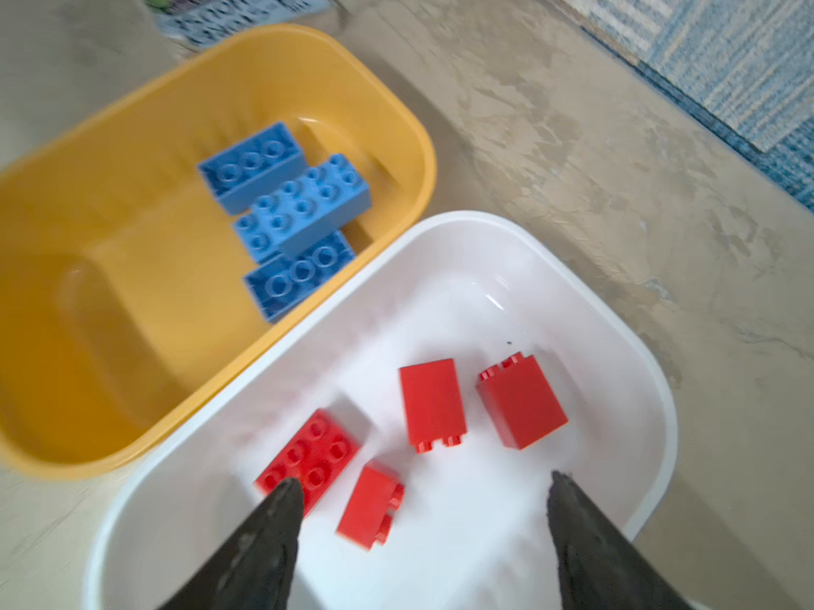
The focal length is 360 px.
Operator: Which way, leftward or rightward in the camera's view, must the small red lego at 514,389 be slid to knock into the blue lego at 245,173? Return JSON.
Robot: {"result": "leftward"}
Operator: The yellow tub at 93,314 sits toward which compass direction, west or east, if this photo was taken with the camera level and looking north? Return JSON.
Robot: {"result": "west"}
Operator: With a gradient filter shading the lower part of the frame, which of the blue lego at 245,173 or the small red lego at 514,389 receives heavier shading? Return JSON.
Robot: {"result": "the small red lego"}
Operator: Suppose this picture is shown in an ordinary, unmirrored preview. Does the blue lego at 245,173 appear on the left or right side of the small red lego at 514,389? Return JSON.
Robot: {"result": "left"}
Operator: One statement says the yellow tub at 93,314 is right of the image centre; another says it is left. Which should be accepted, the second or the first? Return JSON.
Robot: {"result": "the second"}
